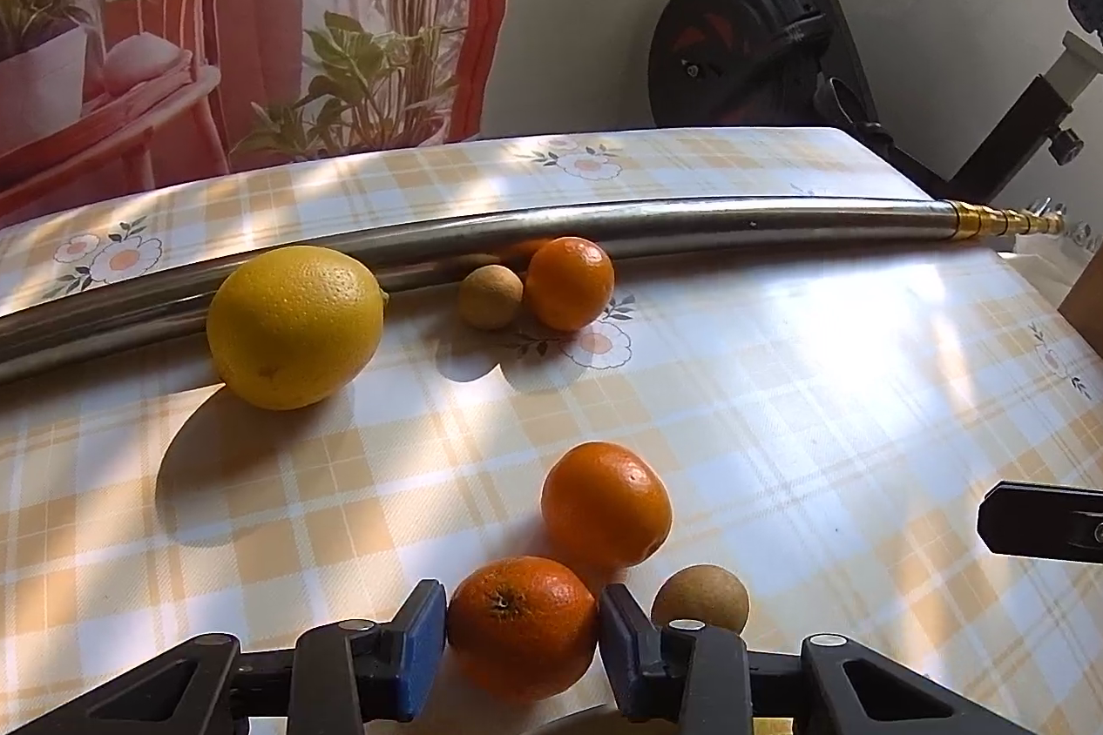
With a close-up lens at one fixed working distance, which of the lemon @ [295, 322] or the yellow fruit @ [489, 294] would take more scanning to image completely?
the lemon
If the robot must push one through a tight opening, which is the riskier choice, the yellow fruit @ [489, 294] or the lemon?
the lemon
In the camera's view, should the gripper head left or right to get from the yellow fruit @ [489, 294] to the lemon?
left
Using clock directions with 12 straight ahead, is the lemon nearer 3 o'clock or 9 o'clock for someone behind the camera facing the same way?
9 o'clock
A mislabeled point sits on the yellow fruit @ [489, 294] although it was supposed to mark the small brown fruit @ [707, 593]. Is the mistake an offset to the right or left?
left
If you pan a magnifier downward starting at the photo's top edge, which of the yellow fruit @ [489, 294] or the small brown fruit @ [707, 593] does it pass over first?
the yellow fruit
